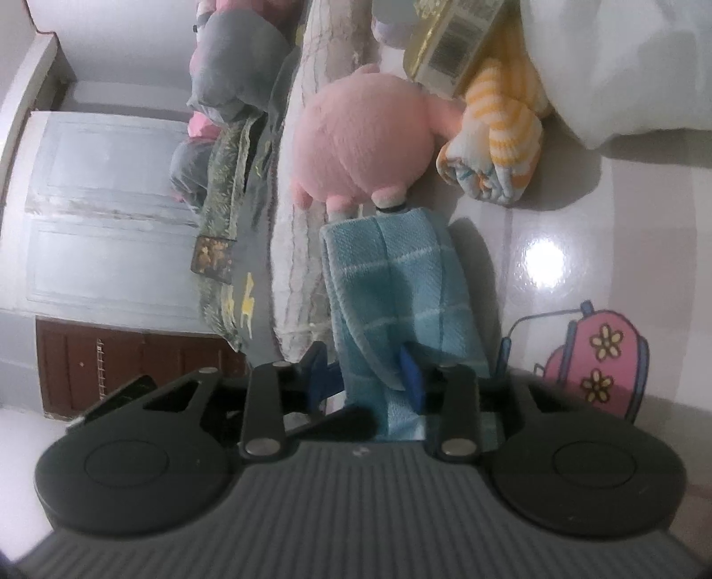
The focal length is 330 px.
the spot at (495, 390) to the spot at (502, 134) straight line (inches):
3.7
camera-to-spot at (96, 132) distance (inches):
79.9
farther item, the spot at (507, 64) vs the spot at (306, 232):
spot at (306, 232)
estimated depth of the spot at (502, 134) (inches):
4.5
the spot at (321, 214) depth (from camera) (inches):
10.3
